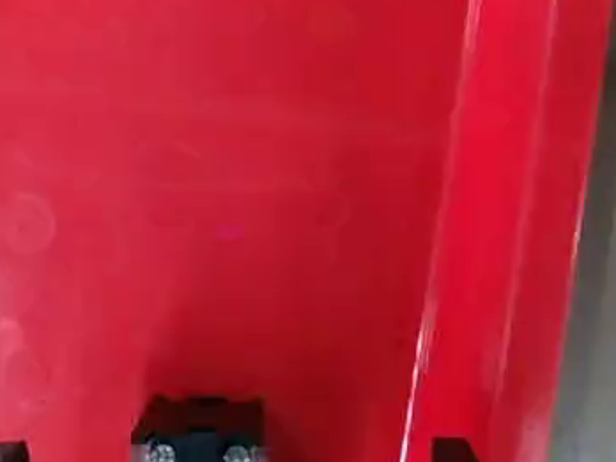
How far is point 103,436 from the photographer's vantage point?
0.179 meters

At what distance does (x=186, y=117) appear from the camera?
0.178m

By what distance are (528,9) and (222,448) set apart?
124 mm

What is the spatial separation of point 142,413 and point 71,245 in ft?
0.154

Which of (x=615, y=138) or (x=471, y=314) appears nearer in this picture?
(x=471, y=314)

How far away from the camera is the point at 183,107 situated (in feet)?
0.584

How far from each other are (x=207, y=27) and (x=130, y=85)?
2.6 centimetres

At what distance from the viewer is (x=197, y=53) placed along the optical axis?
7.01 inches

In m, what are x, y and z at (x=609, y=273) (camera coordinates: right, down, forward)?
(0.083, 0.012, 0.193)

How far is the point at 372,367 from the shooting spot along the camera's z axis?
0.184 metres

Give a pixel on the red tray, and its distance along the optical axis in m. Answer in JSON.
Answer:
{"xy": [61, 43], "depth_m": 0.175}

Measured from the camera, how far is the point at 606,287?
193 mm

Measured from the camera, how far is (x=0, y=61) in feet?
0.569

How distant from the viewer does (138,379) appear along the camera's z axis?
7.04 inches

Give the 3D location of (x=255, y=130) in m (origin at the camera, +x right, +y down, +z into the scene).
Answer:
(-0.014, -0.027, 0.180)
